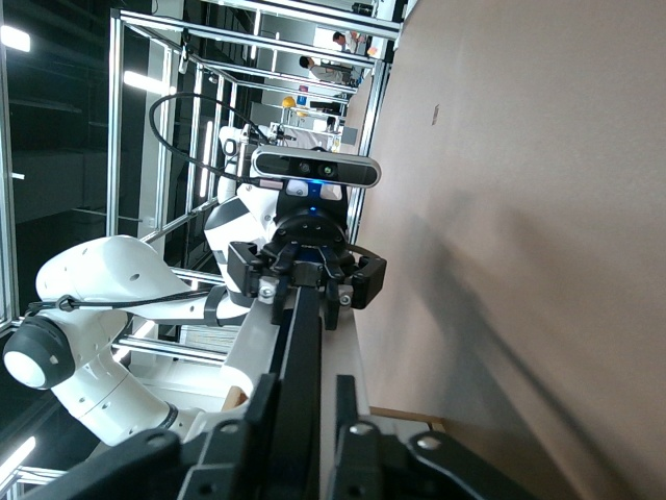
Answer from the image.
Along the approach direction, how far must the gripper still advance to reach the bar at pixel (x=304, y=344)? 3 centimetres forward.
